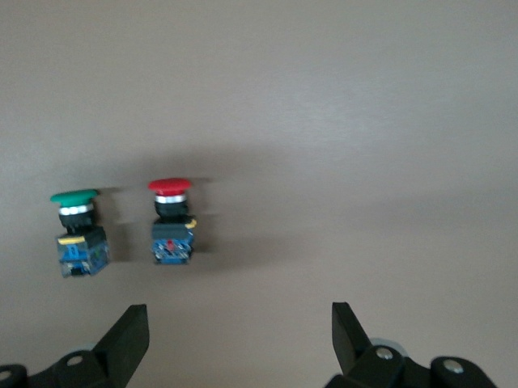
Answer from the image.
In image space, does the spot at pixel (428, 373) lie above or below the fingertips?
The spot at pixel (428, 373) appears below the fingertips in the image.
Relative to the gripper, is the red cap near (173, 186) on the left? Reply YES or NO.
YES
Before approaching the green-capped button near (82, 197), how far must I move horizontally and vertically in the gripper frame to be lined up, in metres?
Move 0.154 metres left and 0.043 metres up.
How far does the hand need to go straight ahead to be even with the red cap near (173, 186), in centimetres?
13.1 centimetres or so.
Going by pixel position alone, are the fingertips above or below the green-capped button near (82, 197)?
The fingertips appear below the green-capped button near (82, 197) in the image.
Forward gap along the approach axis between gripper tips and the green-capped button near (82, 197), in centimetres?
Looks like 13.3 centimetres.
